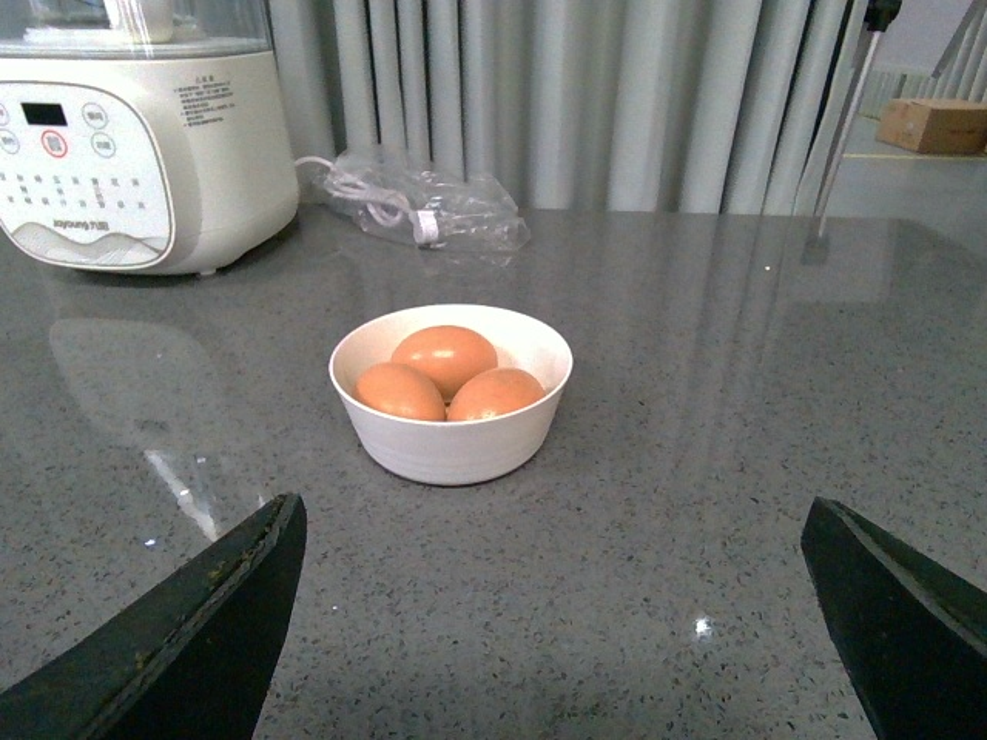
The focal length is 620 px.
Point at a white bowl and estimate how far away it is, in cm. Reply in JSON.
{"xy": [443, 454], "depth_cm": 27.1}
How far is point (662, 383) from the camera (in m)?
0.378
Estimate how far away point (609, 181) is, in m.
0.725
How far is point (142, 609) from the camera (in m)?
0.071
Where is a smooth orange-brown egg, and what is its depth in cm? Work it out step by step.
Position in the image: (498, 392)
Edges: (451, 403), (538, 381)
Span in pixels = sqrt((538 - 451)^2 + (403 - 381)^2) = 90 px
Real span ≈ 4.4 cm
Distance from the camera = focal length * real span / span in pixels = 620 * 4.4 / 90 = 30.3 cm
